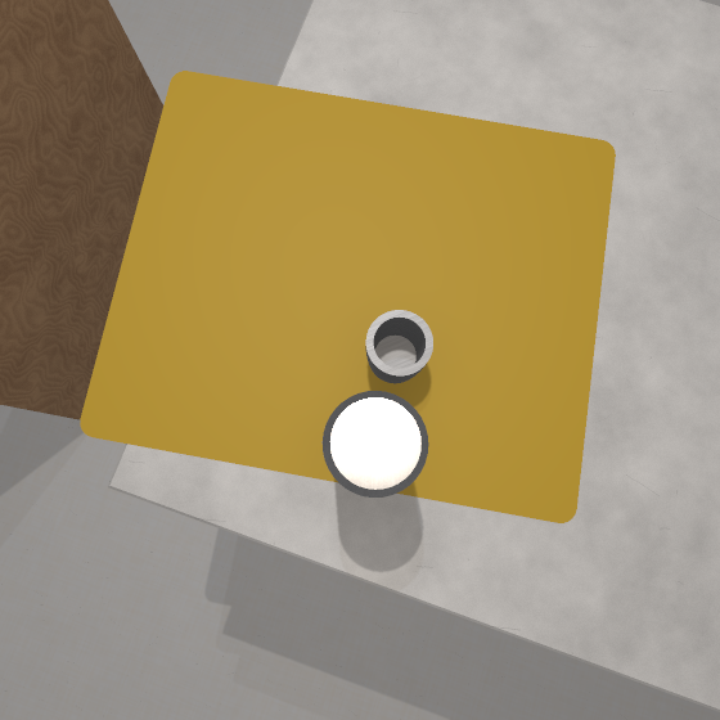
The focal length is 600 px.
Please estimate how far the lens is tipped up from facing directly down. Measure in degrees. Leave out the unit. 11
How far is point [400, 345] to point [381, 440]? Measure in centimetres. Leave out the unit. 15
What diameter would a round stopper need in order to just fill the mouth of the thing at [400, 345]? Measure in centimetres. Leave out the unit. 3
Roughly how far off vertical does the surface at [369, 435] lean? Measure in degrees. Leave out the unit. 90
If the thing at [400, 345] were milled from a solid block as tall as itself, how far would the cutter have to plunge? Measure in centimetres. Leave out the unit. 4
